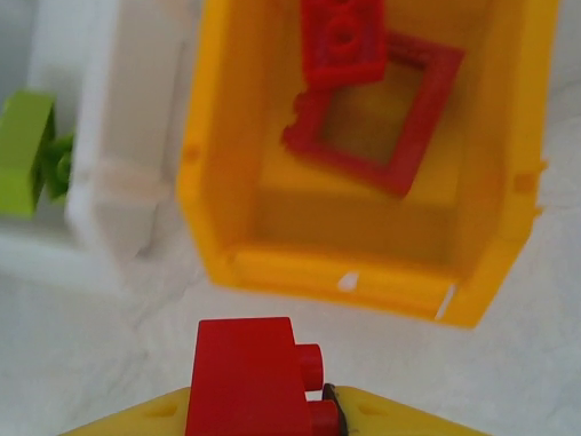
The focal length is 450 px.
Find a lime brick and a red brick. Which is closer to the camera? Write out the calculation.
Lime brick: at (17, 153), depth ~ 21.2 cm
Red brick: at (248, 405), depth ~ 7.1 cm
Comparison: 7.1 < 21.2
Closer to the camera: red brick
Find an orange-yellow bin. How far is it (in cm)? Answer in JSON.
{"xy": [357, 271], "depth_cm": 18.5}
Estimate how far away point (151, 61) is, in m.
0.211
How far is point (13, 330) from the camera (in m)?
0.277
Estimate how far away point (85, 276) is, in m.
0.225
